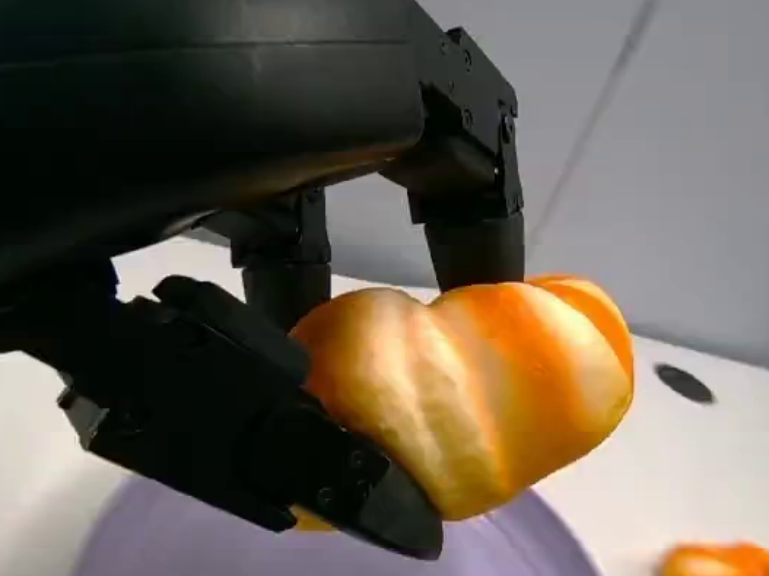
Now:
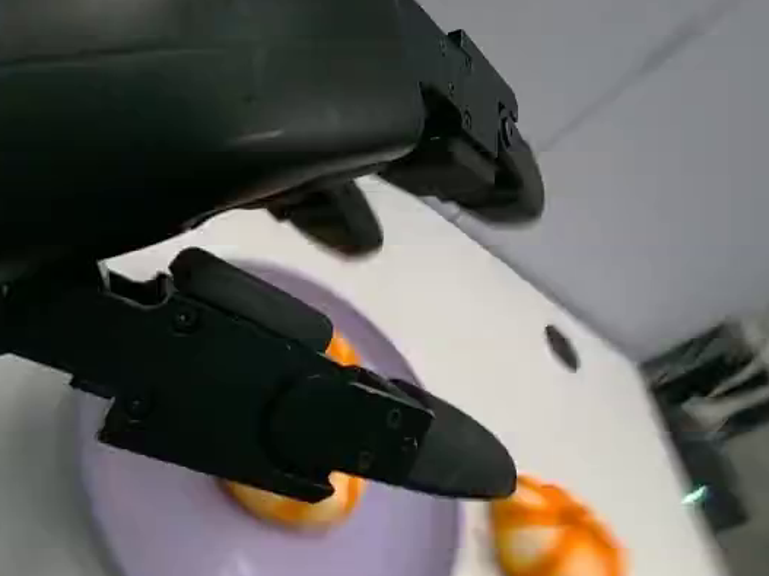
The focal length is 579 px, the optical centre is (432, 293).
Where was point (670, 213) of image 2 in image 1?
[742, 194]
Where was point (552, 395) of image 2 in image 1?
[695, 439]
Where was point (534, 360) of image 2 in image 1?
[663, 407]
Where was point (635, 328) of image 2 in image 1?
[764, 337]
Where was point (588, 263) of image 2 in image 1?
[676, 282]
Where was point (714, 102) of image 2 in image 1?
[733, 59]
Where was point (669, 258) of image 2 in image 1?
[765, 244]
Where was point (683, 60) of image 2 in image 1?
[678, 31]
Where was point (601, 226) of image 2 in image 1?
[672, 237]
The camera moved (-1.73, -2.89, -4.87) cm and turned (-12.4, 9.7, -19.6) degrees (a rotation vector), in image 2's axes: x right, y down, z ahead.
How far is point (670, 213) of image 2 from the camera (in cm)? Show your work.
Match in image 1: (742, 194)
Lens distortion: small
Corrected for the turn = (742, 194) rotated by (12.4, -9.7, 19.6) degrees = (671, 166)
Disparity in y = 166 - 213 = -47 px
Pixels from centre = 166 - 293 = -127 px
Depth = (focal length * move down - pixels from centre * move ahead) / disparity = (579 * (-2.89) - (-127) * (-4.87)) / (-47) = (-1673.31 - 618.49) / (-47) = -2291.8 / (-47) = 48.8 cm
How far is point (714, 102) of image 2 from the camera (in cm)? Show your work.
Match in image 1: (733, 59)
Lens distortion: small
Corrected for the turn = (733, 59) rotated by (12.4, -9.7, 19.6) degrees = (721, 33)
Disparity in y = 33 - 102 = -69 px
Pixels from centre = 33 - 293 = -260 px
Depth = (focal length * move down - pixels from centre * move ahead) / disparity = (579 * (-2.89) - (-260) * (-4.87)) / (-69) = (-1673.31 - 1266.2) / (-69) = -2939.51 / (-69) = 42.6 cm
